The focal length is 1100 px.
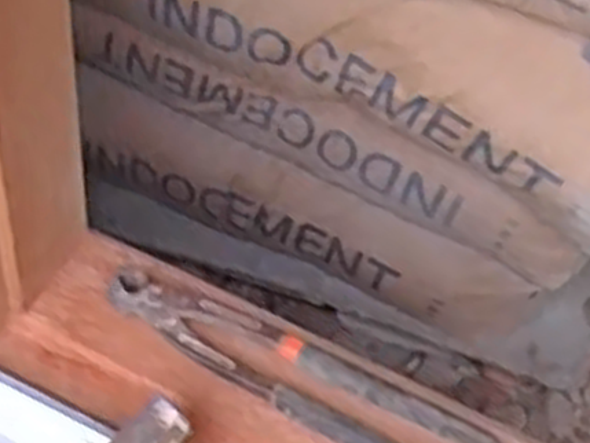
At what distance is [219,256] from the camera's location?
119.4 centimetres

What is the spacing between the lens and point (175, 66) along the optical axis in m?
1.051

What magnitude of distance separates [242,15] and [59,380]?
0.408 m

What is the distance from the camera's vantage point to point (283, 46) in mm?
930

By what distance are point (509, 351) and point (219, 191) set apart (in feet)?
1.051

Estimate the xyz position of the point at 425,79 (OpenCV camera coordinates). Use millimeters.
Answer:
(100, -112, 886)

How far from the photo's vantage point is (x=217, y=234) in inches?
47.20

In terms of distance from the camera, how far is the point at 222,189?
1.131m

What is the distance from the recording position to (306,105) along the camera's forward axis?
3.334 ft

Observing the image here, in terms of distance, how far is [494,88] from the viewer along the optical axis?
0.872 m

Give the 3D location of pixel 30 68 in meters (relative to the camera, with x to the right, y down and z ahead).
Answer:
(-0.130, -0.075, 0.525)

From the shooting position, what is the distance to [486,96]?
2.878ft

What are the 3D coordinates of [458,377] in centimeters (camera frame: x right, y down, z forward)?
(16.4, 16.0, 119.0)

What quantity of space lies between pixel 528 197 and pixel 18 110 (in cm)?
51.0

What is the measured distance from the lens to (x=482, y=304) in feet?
3.649

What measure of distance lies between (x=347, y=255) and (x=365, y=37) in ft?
0.901
